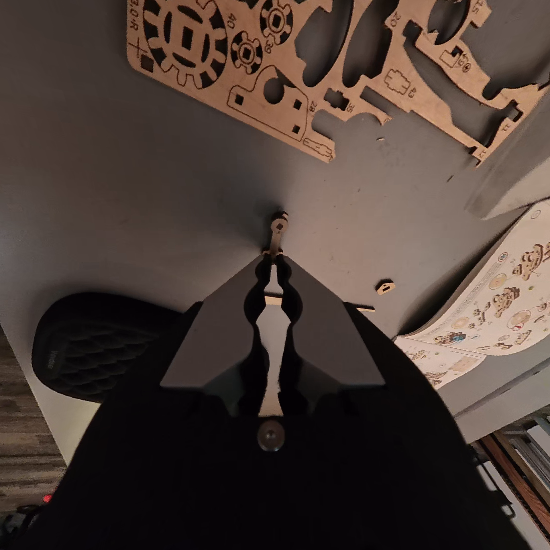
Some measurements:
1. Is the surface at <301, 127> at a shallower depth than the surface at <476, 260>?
yes
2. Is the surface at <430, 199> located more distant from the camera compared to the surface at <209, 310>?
yes
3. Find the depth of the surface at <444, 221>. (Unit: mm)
About 161 mm.
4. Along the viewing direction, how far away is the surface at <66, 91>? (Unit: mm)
99 mm from the camera.
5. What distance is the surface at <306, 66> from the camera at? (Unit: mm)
It's roughly 102 mm from the lens.
